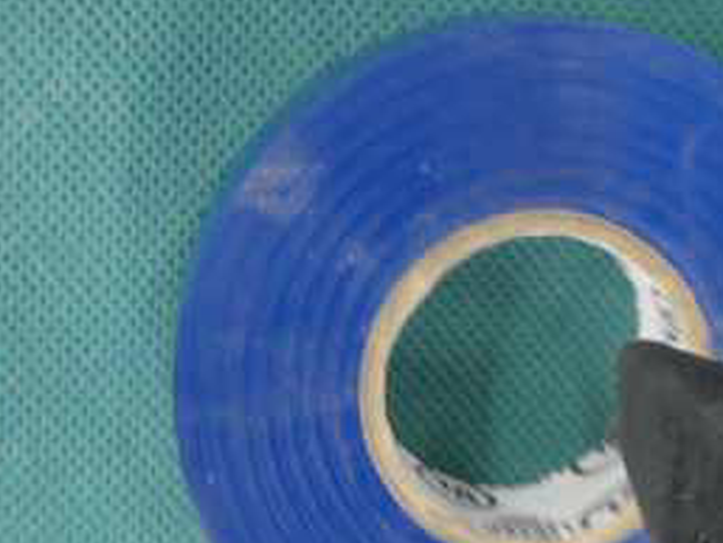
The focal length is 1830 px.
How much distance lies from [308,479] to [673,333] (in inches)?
1.61

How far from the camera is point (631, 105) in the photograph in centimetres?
17.9

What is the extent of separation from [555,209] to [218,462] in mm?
42

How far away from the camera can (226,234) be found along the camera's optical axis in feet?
0.579

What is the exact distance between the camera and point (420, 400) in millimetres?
198

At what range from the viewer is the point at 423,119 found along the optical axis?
177 mm

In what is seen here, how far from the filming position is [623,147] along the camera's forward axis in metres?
0.179

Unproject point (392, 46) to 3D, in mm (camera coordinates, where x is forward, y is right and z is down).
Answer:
(178, 3, -22)

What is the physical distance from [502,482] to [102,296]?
0.049 m

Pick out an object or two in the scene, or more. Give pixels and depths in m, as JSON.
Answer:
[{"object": "blue tape", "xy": [535, 364], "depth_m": 0.198}]

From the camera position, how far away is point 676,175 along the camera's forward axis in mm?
181

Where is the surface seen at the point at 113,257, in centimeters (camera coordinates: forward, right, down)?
(19.2, -2.6, -0.1)

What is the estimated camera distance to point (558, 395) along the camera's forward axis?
0.200 meters

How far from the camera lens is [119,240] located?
19.2 centimetres

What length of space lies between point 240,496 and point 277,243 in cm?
2.6
